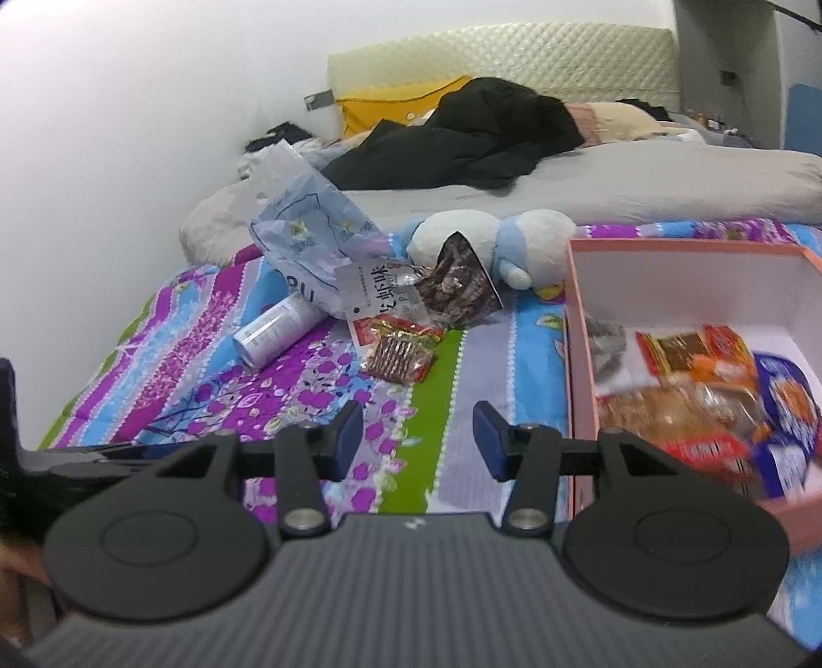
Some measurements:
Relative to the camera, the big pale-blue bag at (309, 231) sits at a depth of 51.0 cm.
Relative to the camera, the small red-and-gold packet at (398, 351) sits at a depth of 43.6 cm.
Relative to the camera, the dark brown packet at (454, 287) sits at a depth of 44.9 cm.
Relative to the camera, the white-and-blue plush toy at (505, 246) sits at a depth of 45.6 cm.
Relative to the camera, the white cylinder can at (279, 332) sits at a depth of 47.1 cm.
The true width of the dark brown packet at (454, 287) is 8.4 cm.
